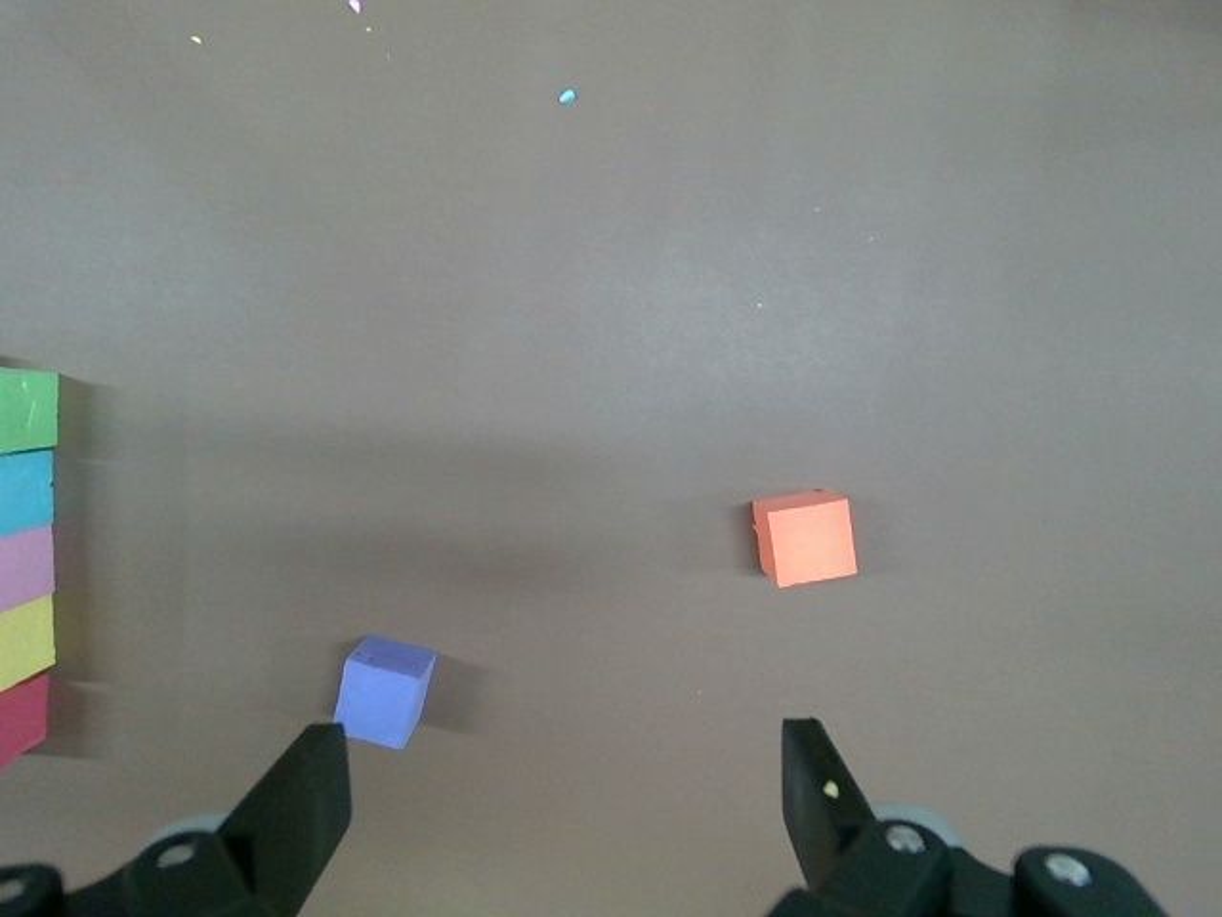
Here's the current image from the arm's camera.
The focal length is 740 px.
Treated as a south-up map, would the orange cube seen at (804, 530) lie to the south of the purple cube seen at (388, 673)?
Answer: yes
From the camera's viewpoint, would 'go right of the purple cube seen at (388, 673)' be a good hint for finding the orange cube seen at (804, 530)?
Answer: yes
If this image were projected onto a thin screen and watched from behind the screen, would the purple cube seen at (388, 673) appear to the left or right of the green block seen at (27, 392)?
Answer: left
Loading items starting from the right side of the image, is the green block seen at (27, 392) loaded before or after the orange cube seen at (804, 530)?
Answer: after
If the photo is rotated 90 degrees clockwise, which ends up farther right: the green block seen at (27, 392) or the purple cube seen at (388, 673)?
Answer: the green block
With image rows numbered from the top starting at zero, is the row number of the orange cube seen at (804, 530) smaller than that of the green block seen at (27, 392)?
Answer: no
